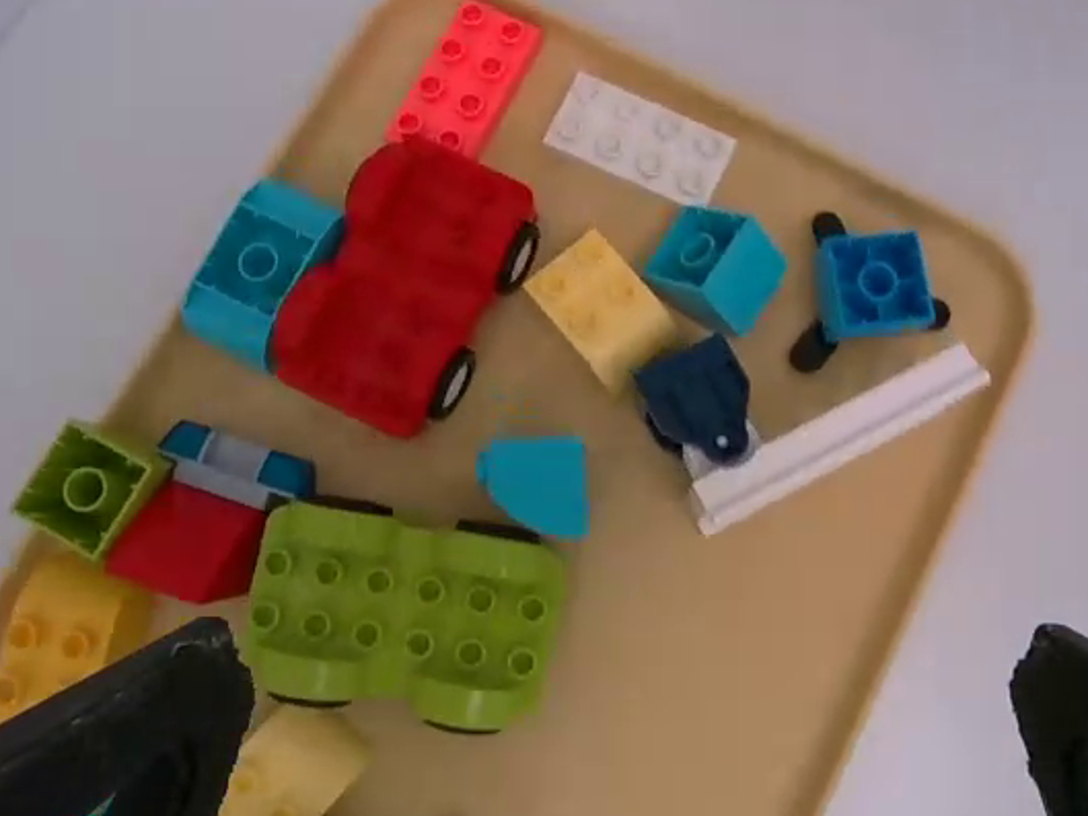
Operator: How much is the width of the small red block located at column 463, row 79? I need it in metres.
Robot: 0.035 metres
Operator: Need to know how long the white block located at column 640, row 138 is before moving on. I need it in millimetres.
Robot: 66 millimetres
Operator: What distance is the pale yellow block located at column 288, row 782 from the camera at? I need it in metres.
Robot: 0.240 metres
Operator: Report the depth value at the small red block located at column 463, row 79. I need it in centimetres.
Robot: 29.7 centimetres
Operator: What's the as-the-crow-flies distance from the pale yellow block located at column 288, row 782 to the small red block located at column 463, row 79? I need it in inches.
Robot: 9.6 inches
